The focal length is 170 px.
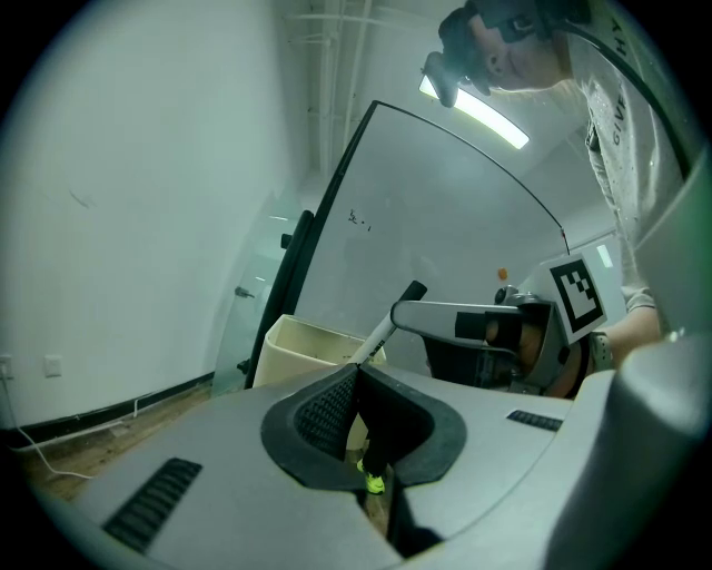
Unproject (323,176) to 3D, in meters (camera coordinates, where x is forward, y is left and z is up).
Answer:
(2.614, 0.570, 1.872)

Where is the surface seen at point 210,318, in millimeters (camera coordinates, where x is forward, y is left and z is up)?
(1292, 1381, -337)

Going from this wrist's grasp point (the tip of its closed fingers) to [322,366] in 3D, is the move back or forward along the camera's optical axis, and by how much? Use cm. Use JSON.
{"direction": "forward", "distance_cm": 2.4}

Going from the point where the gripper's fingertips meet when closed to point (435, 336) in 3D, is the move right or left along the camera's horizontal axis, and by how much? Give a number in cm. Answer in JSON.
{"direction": "right", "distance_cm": 5.6}

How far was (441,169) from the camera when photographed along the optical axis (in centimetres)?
38.2

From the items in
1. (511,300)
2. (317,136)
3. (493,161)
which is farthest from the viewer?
(317,136)

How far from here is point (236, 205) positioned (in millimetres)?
1293

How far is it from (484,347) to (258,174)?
2.100 metres

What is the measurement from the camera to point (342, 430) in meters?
0.082

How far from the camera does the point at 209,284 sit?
122.2cm

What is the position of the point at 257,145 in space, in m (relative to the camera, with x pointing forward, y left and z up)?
(1.224, 0.961, 1.355)

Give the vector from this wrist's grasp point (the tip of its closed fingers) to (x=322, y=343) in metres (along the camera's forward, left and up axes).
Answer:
(0.078, 0.047, -0.017)

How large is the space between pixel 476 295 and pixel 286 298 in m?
0.369

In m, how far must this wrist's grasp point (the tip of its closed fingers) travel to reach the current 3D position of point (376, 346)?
0.048

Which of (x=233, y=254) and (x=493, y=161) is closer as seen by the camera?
(x=493, y=161)

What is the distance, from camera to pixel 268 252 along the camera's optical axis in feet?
6.305

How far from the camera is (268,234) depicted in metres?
1.927

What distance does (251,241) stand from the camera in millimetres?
1689

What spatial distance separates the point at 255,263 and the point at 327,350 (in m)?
1.970

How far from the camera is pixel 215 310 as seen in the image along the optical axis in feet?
4.404

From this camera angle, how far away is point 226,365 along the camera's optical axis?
1399 mm

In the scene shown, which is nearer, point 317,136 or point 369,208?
point 369,208

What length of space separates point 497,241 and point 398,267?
33.5 centimetres

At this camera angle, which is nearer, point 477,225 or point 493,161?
point 477,225

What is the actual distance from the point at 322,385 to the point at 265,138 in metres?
2.162

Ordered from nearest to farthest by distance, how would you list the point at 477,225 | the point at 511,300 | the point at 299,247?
the point at 511,300 → the point at 299,247 → the point at 477,225

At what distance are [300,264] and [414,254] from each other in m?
0.201
